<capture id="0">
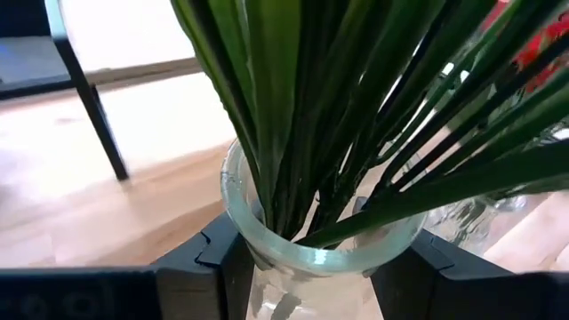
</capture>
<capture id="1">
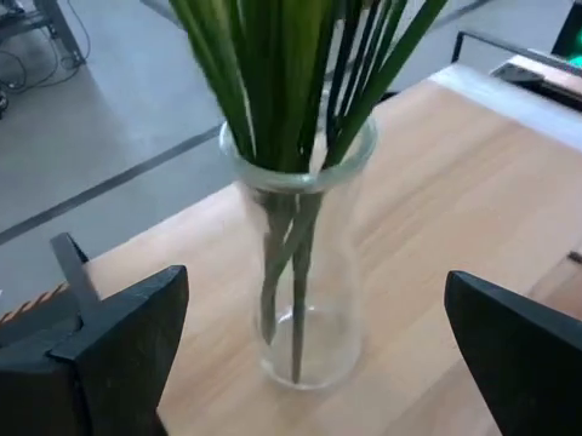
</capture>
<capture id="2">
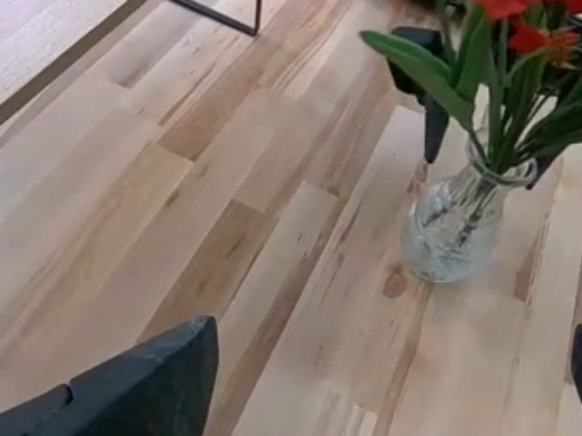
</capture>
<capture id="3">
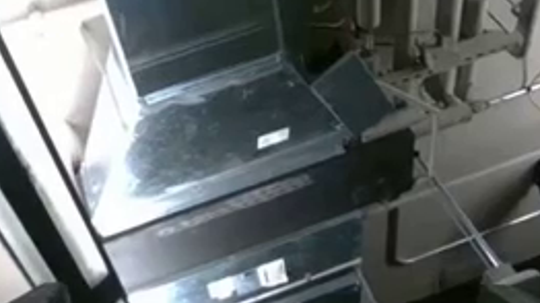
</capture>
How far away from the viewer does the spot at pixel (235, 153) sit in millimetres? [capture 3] 2339 millimeters
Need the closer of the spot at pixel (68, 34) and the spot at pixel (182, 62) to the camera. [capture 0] The spot at pixel (68, 34)
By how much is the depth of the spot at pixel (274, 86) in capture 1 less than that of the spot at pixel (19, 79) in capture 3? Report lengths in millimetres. 1291 millimeters
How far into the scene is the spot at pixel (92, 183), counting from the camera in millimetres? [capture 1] 1884 millimeters
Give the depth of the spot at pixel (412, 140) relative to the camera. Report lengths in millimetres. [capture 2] 540 millimeters
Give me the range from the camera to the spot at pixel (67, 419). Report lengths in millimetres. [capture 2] 66 millimeters
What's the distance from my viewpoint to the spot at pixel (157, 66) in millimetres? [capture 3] 1824 millimeters
